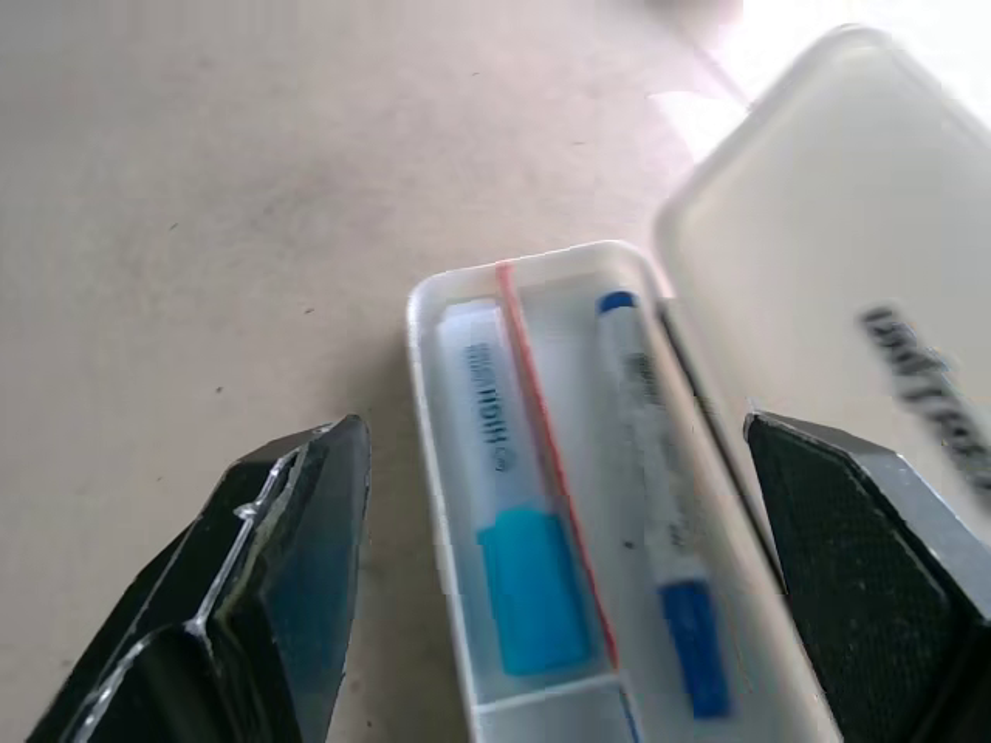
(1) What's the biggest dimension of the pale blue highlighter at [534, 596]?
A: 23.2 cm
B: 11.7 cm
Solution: B
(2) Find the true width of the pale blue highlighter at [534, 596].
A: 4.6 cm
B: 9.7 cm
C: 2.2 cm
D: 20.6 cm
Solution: C
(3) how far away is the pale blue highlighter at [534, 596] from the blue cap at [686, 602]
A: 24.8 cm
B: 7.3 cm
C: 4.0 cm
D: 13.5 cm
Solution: C
